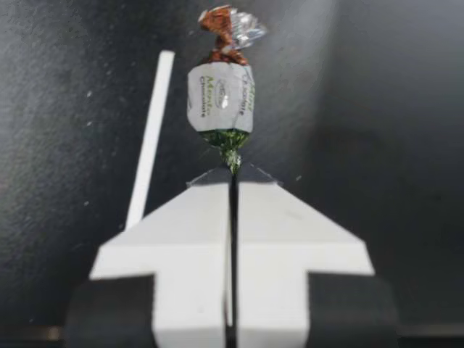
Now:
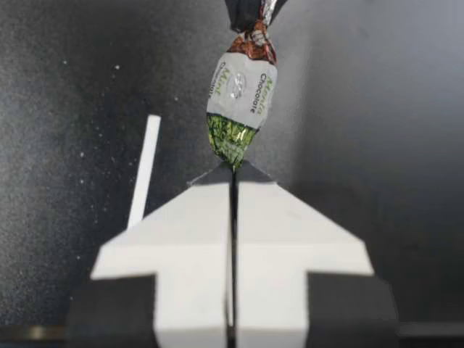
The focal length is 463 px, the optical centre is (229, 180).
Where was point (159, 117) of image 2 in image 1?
[172, 54]
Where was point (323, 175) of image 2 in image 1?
[346, 120]
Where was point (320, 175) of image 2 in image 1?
[343, 120]
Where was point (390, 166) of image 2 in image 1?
[419, 111]
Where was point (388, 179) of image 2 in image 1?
[416, 125]
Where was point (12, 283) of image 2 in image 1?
[21, 226]
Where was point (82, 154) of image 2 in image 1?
[89, 94]
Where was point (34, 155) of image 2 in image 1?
[39, 94]
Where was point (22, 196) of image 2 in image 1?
[28, 138]
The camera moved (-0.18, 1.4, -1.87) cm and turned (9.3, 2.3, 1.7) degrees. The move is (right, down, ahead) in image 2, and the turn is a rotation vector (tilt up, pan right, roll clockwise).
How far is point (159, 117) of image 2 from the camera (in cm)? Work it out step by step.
Match in image 1: (172, 54)
Lens distortion: small
Corrected for the turn = (172, 54) rotated by (-9.3, -2.3, -1.7) degrees = (152, 133)
Disparity in y = 133 - 117 = 16 px
Pixels from centre = 133 - 180 = -47 px
Depth = (focal length * move down - pixels from centre * move ahead) / disparity = (463 * 1.4 - (-47) * (-1.87)) / 16 = (648.2 - 87.89) / 16 = 560.31 / 16 = 35.0 cm
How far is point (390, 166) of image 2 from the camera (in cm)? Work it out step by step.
Match in image 1: (419, 111)
Lens distortion: small
Corrected for the turn = (419, 111) rotated by (-9.3, -2.3, -1.7) degrees = (395, 182)
Disparity in y = 182 - 166 = 16 px
Pixels from centre = 182 - 180 = 2 px
Depth = (focal length * move down - pixels from centre * move ahead) / disparity = (463 * 1.4 - 2 * (-1.87)) / 16 = (648.2 - (-3.74)) / 16 = 651.94 / 16 = 40.7 cm
